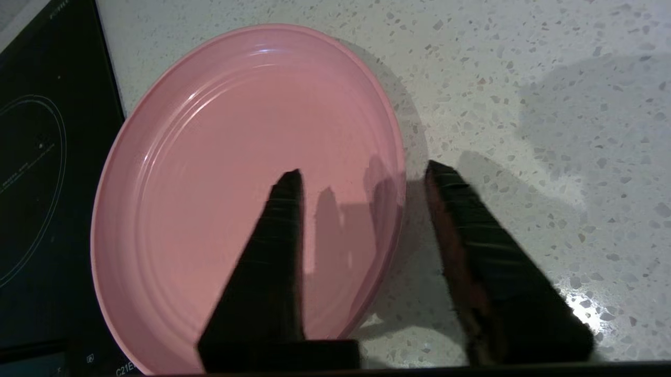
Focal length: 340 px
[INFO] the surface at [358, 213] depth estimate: 0.178 meters.
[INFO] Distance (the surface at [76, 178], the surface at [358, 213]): 0.248 meters.
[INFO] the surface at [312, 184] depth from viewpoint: 0.192 meters.
